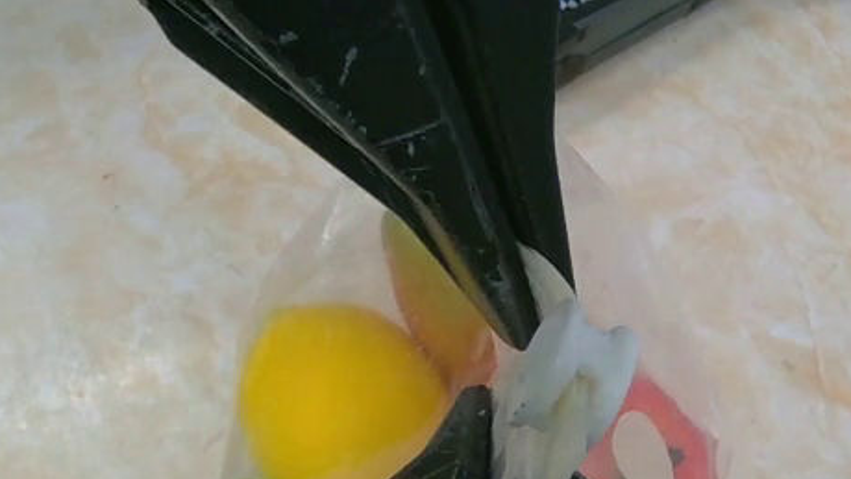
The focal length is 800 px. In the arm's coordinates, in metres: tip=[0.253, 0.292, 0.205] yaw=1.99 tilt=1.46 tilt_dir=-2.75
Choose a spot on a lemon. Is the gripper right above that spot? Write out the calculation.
Lemon: at (326, 428)
Where the gripper would land: (493, 409)
Error right in the image: about -0.028 m
Error up in the image: about 0.032 m, after correcting for the viewing angle (in raw pixels, the point is below the landing spot)
Image right, in the arm's axes = (cos(yaw), sin(yaw)) = (cos(1.99), sin(1.99)) = (-0.407, 0.913)
Image up, in the arm's axes = (-sin(yaw), cos(yaw)) = (-0.913, -0.407)
Move = error right * image right + error up * image up = -0.028 * (-0.407, 0.913) + 0.032 * (-0.913, -0.407) = (-0.018, -0.039) m
Goal = tip + move = (0.253, 0.292) + (-0.018, -0.039) = (0.235, 0.253) m
Length of the move = sqrt((-0.018)^2 + (-0.039)^2) = 0.043 m
Lined up (within 0.02 m)? 0.043 >= 0.02, so no
